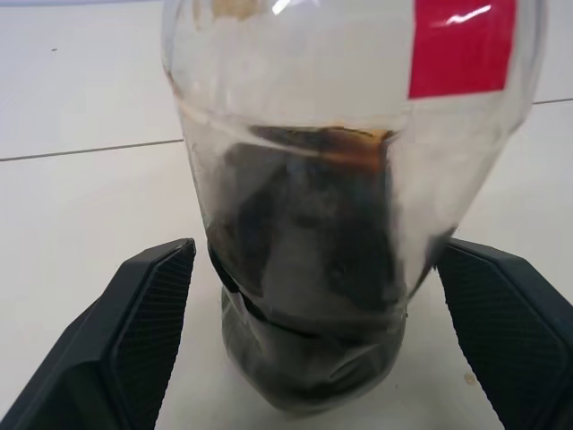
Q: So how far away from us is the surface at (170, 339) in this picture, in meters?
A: 0.080 meters from the camera.
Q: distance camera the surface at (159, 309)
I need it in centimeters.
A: It's roughly 7.5 centimeters from the lens.
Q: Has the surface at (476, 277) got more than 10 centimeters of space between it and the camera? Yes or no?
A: No
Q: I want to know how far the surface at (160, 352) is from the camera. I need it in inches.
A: It's 2.9 inches away.
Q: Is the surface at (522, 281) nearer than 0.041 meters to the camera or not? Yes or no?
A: No
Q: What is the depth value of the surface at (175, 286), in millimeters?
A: 85 millimeters from the camera.
